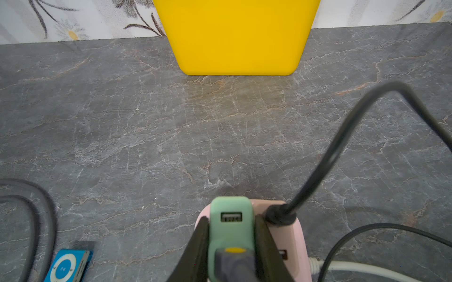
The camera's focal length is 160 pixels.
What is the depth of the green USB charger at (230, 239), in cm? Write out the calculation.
Real size ≈ 2.2 cm
Endpoints: (209, 239), (254, 239)
Size in pixels = 254 - 209 = 45 px
Depth = focal length * real size / size in pixels = 160 * 2.2 / 45 = 7.8 cm
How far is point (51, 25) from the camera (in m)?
0.382
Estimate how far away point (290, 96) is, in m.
0.248
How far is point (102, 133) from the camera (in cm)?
24.0
